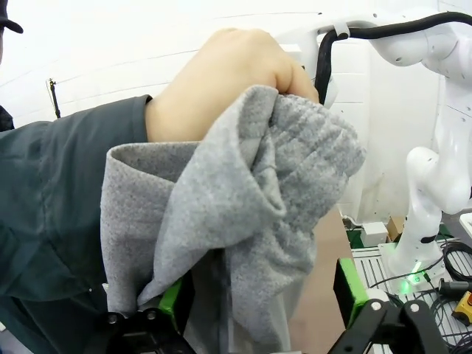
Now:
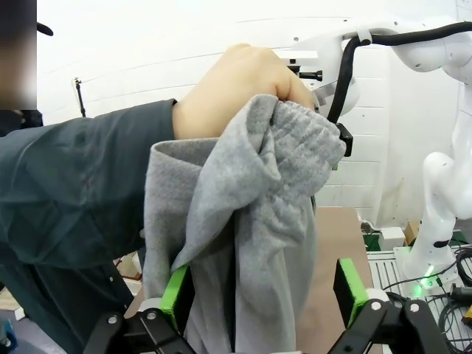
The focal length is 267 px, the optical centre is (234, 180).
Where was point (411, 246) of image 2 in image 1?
[396, 242]
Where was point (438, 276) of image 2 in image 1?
[425, 272]
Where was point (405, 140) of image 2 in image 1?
[384, 135]
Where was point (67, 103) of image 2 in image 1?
[42, 105]
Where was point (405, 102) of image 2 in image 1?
[384, 98]
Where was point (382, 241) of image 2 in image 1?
[364, 237]
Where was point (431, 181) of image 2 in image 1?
[416, 177]
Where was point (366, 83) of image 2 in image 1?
[345, 79]
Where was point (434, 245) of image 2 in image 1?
[421, 241]
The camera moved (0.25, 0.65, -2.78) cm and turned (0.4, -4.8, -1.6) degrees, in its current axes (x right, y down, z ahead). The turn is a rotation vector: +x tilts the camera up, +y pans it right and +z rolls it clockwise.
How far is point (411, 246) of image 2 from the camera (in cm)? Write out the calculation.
In image 1: (396, 242)
Lens distortion: too large to triangulate
Estimated depth ≈ 76.3 cm
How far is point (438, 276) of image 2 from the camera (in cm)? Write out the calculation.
In image 1: (425, 272)
Lens distortion: too large to triangulate
Estimated depth ≈ 59.8 cm
